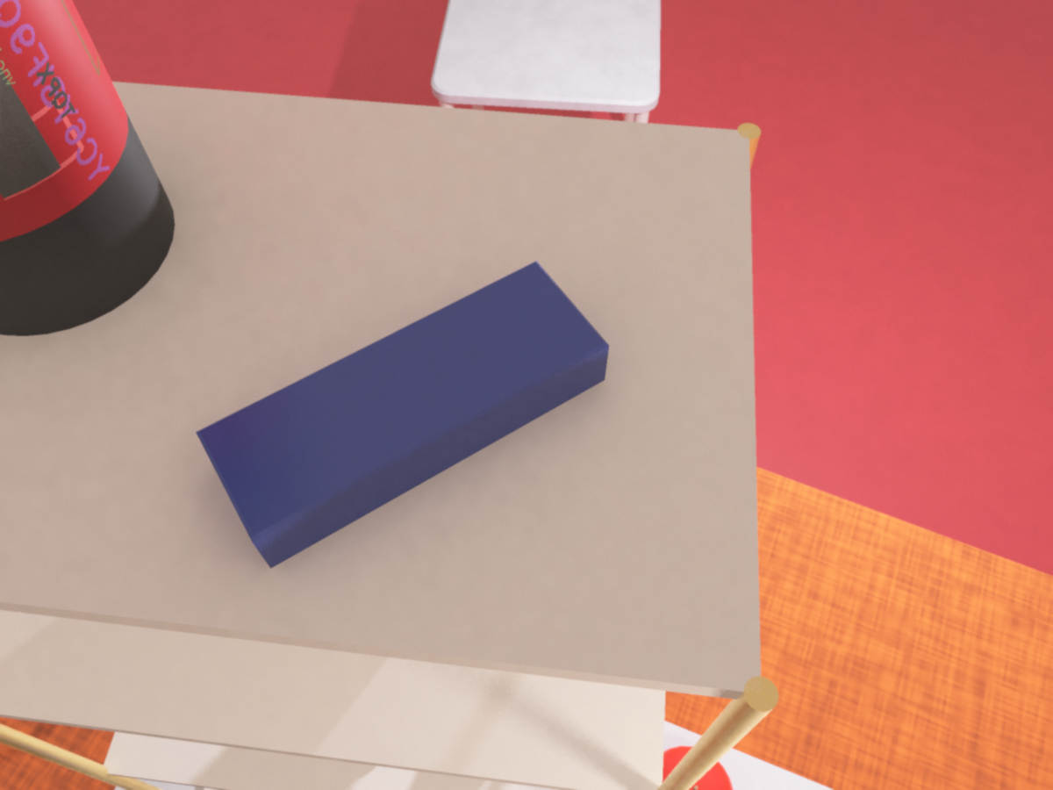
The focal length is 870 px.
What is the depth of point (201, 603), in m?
0.221
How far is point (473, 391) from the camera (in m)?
0.232
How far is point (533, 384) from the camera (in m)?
0.233
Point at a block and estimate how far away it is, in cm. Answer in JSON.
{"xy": [402, 410], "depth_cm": 22.9}
